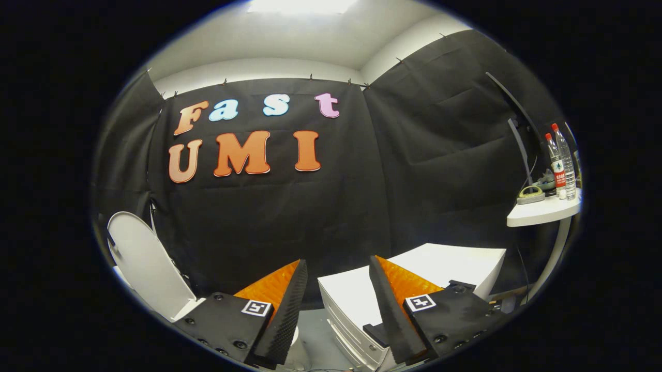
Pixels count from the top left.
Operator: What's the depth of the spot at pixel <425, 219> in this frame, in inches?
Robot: It's roughly 37.7 inches from the lens.
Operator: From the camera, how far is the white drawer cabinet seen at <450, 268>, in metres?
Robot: 0.378 metres.
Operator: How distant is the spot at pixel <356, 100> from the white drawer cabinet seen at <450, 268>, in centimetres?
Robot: Best guess: 148.0 centimetres.
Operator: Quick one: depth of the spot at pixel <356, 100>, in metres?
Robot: I'd say 1.255 metres.
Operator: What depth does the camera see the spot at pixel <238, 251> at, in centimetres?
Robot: Approximately 91.4 centimetres.
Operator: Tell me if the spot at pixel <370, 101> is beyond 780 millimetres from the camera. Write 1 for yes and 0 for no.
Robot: 1
